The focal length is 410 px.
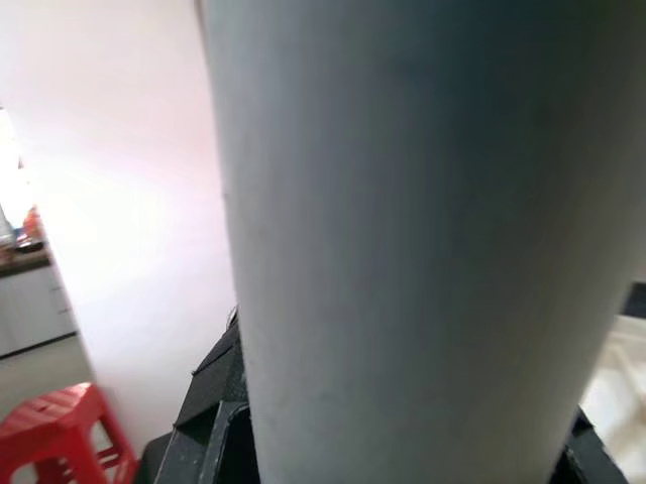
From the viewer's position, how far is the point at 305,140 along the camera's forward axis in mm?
43

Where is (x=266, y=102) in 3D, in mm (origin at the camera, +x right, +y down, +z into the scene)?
(-6, -14, 43)

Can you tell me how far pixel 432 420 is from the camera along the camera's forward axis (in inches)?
2.11

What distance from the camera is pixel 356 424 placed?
0.181 ft

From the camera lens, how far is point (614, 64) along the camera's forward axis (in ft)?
0.127

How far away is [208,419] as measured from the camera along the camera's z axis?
0.215 feet

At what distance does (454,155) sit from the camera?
1.59 inches

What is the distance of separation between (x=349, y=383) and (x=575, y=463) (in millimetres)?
39

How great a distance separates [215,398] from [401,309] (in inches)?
1.50

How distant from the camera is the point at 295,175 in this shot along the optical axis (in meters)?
0.045

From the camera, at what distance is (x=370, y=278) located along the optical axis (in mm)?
46

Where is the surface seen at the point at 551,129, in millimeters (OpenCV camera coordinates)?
(22, -11, 40)
